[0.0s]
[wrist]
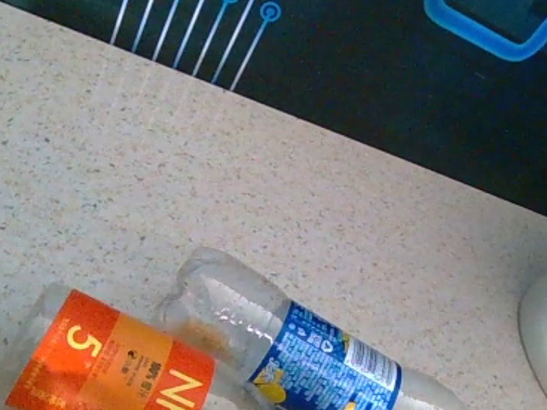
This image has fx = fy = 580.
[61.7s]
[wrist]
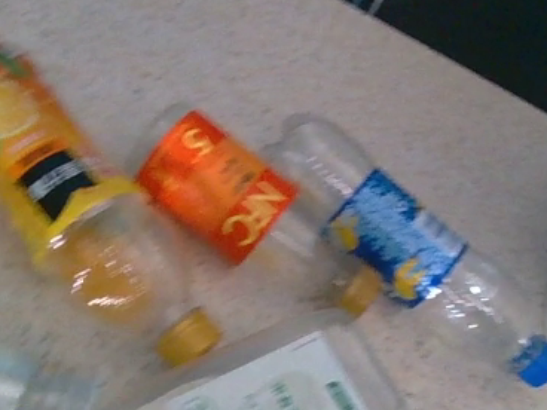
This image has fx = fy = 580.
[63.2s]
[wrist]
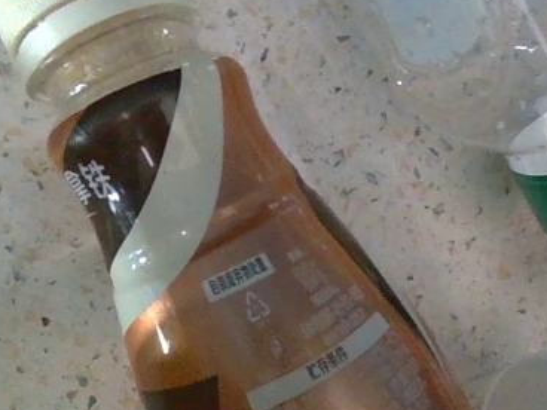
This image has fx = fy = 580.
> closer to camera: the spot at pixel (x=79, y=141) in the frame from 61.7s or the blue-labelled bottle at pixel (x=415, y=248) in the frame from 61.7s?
The spot at pixel (x=79, y=141) in the frame from 61.7s.
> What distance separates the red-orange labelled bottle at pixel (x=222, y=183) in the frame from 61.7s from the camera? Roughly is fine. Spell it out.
Thirty-two centimetres.
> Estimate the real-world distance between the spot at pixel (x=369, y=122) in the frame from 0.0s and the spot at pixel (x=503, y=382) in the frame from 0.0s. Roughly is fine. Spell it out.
Twenty-eight centimetres.
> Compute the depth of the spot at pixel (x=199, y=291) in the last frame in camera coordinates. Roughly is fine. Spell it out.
Nine centimetres.
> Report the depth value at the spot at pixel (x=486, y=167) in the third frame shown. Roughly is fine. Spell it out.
Fifteen centimetres.
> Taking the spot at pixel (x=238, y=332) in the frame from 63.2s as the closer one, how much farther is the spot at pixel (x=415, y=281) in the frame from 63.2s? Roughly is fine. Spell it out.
Six centimetres.
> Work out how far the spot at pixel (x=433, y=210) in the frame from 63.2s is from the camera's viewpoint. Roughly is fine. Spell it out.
Fifteen centimetres.
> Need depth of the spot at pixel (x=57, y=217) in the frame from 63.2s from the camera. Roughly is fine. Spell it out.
Twelve centimetres.
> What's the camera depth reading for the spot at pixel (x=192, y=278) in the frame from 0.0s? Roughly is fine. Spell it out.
Thirty-one centimetres.
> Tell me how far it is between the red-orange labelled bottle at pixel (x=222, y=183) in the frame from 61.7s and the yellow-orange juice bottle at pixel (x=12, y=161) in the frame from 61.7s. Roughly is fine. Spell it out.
Ten centimetres.
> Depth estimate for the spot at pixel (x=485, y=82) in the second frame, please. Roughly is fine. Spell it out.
Sixty centimetres.
